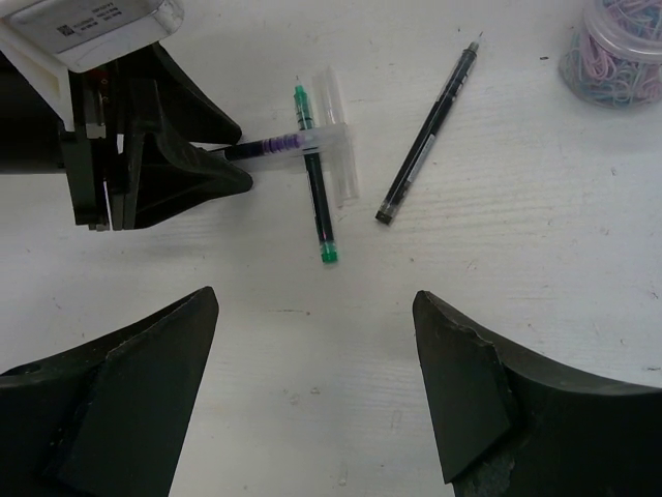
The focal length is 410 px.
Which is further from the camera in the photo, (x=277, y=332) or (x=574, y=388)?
(x=277, y=332)

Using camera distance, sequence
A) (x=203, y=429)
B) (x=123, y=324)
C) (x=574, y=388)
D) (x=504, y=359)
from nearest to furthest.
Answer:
(x=574, y=388), (x=504, y=359), (x=203, y=429), (x=123, y=324)

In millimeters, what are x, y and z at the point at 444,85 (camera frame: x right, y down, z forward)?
(67, -101, 240)

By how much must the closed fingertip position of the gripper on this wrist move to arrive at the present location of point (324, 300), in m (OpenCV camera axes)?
(0.002, 0.012, 0.105)

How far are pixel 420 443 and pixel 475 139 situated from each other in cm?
17.8

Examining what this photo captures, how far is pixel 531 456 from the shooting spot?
0.214 feet

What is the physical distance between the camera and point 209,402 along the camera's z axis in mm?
273

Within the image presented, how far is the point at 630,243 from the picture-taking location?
20.8cm

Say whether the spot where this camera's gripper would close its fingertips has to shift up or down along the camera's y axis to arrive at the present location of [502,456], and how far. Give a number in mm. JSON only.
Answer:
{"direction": "down", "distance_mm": 21}

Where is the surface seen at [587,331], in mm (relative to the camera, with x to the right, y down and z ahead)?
(135, 41, 211)

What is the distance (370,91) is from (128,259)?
0.210 metres

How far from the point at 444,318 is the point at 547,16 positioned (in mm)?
210

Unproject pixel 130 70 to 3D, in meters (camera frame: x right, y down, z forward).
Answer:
(-0.098, -0.090, 0.196)

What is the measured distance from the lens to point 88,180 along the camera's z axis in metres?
0.178

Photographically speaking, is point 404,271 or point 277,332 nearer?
point 404,271

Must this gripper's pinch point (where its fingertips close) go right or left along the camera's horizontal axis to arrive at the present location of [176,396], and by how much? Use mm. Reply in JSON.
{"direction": "left", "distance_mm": 36}

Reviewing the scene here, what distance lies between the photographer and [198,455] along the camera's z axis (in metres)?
0.273

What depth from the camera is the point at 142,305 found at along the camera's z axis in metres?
0.294

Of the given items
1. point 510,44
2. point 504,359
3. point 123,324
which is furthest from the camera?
point 123,324

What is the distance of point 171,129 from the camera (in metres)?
0.182

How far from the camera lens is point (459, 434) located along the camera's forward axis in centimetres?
9.8

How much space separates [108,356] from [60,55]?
3.94 inches

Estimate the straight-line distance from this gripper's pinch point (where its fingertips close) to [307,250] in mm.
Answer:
112

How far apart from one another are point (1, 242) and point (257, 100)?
0.839ft

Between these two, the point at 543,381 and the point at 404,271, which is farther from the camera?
the point at 404,271

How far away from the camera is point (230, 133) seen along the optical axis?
26.7cm

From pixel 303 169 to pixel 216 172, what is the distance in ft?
0.198
